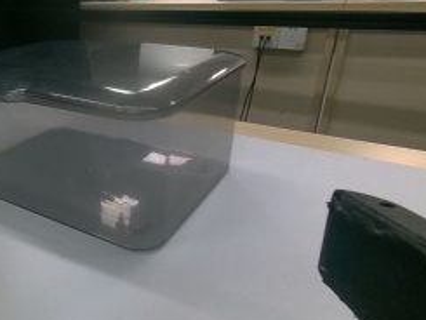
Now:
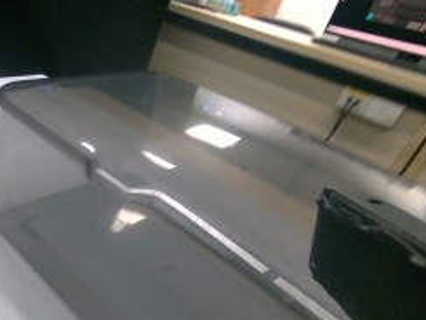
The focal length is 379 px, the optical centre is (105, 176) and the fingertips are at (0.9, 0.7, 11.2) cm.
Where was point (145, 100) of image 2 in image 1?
[43, 52]
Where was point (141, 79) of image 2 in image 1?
[42, 45]
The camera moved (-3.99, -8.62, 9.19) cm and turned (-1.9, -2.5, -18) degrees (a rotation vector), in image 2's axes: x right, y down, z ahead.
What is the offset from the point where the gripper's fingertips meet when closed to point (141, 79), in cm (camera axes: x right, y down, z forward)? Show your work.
Same point in image 1: (42, 45)
Lens distortion: small
Without the rotation = (42, 45) rotated by (1.9, 2.5, 18) degrees = (104, 21)
Shift in y = 21 − 79 = -58 px
Pixels from centre = 21 − 176 = -155 px
Depth = (focal length × move down − pixels from centre × move ahead) / shift = (379 × (-8.62) − (-155) × 9.19) / (-58) = (-3266.98 − (-1424.45)) / (-58) = -1842.53 / (-58) = 31.8 cm
Right of the camera = (x − centre x) × depth / focal length = (141 − 105) × 31.8 / 379 = 3.0 cm
Down from the camera = (y − centre y) × depth / focal length = (79 − 176) × 31.8 / 379 = -8.1 cm
From the fingertips = (right, down, depth) − fingertips = (3.0, -8.1, 31.8) − (0.9, 0.7, 11.2) = (2.1, -8.8, 20.6) cm
Between the fingers? no
